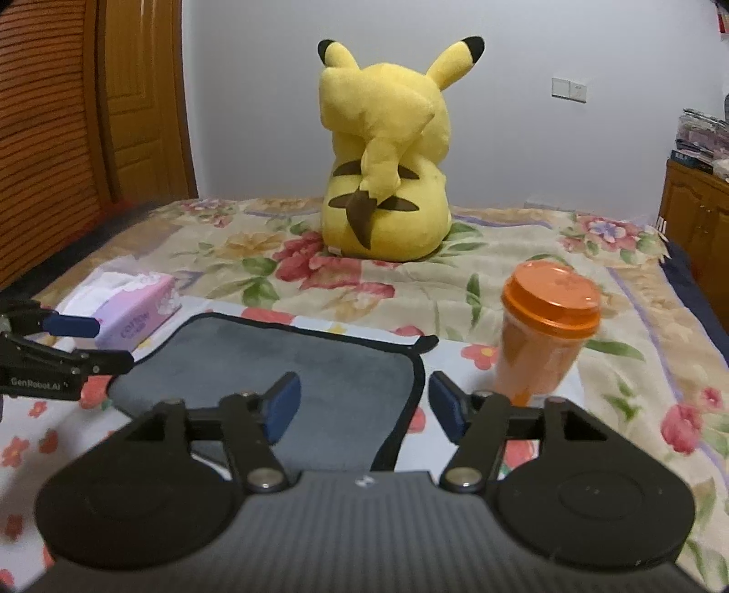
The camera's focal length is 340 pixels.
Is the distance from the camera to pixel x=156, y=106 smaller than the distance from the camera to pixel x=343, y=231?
No.
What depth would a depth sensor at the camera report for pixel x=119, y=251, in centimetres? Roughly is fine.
63 centimetres.
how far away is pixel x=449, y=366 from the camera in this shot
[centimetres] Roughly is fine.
35 centimetres.
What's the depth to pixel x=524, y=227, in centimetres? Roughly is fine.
71 centimetres.
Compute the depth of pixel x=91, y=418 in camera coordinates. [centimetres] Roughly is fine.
26 centimetres.
